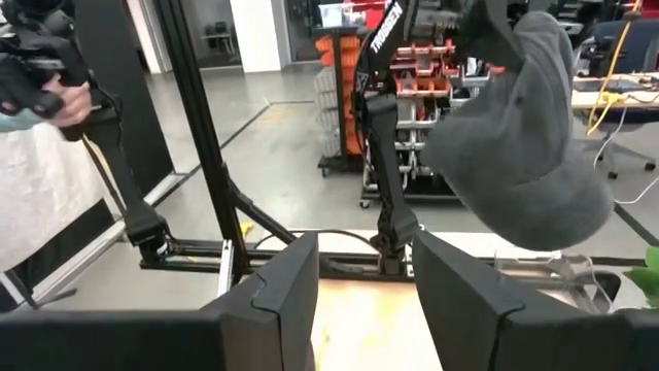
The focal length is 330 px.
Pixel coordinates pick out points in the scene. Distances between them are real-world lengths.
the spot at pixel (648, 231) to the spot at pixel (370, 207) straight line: 186 centimeters
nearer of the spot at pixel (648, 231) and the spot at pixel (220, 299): the spot at pixel (220, 299)
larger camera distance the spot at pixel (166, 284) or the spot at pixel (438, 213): the spot at pixel (438, 213)
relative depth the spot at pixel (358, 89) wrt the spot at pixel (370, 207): -194 centimeters
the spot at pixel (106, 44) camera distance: 251 centimeters
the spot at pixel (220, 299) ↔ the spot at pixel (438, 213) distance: 257 centimeters
